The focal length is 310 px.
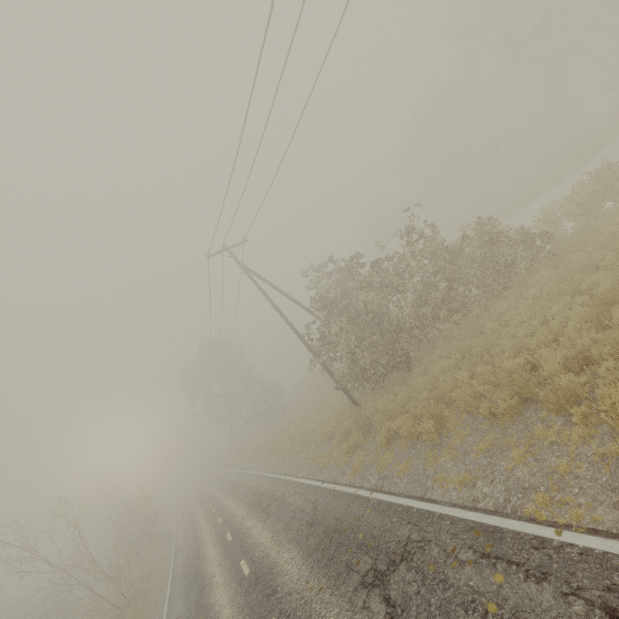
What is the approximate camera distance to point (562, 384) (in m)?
6.10

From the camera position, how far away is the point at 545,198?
1070 inches

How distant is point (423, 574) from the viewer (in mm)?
5281

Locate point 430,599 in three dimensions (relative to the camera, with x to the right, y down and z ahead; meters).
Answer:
(1.88, 4.49, 4.80)

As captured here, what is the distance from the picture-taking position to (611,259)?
29.5ft

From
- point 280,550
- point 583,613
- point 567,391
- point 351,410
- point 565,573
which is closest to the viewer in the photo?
point 583,613

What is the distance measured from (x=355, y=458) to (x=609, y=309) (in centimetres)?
914

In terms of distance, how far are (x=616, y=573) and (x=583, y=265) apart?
32.2 ft

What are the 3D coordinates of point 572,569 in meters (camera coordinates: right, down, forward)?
(3.23, 3.19, 3.80)

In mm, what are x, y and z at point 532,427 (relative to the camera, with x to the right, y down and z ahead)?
(4631, 2441, 6430)

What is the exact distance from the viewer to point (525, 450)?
6.02 m

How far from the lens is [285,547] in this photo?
9.73m

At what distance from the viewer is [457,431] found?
8.23m

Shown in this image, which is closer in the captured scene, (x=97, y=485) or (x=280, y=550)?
(x=280, y=550)

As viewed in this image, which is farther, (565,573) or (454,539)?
(454,539)

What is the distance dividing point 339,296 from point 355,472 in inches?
327

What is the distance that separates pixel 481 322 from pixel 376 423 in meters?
5.75

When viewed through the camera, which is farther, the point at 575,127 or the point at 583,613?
the point at 575,127

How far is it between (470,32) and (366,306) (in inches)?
1146

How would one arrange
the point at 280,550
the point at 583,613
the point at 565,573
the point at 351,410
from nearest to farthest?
the point at 583,613, the point at 565,573, the point at 280,550, the point at 351,410
